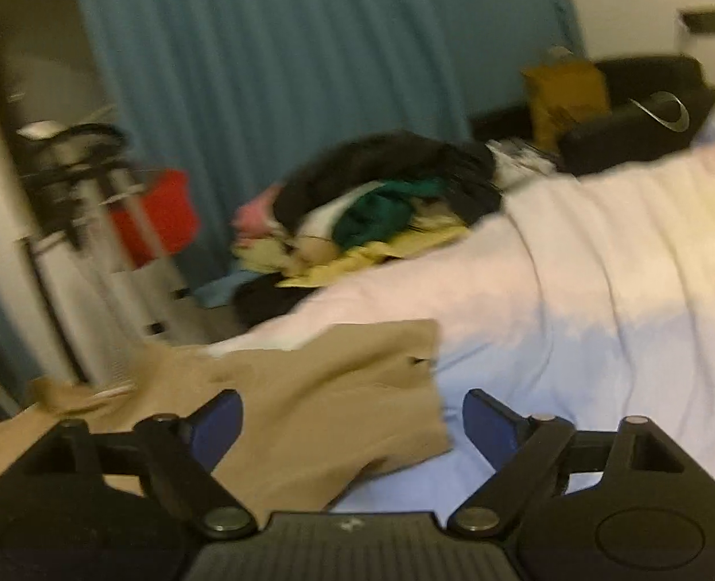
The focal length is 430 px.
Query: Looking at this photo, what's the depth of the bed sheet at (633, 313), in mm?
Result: The depth is 289mm.
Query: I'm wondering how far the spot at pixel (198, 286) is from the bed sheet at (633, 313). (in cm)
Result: Looks like 121.5cm.
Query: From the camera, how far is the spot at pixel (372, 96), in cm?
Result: Roughly 134.2cm.
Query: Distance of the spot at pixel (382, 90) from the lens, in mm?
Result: Approximately 1340mm.
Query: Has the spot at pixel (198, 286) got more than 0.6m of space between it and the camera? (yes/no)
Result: Yes.
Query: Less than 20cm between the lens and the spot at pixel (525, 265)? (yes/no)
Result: No.
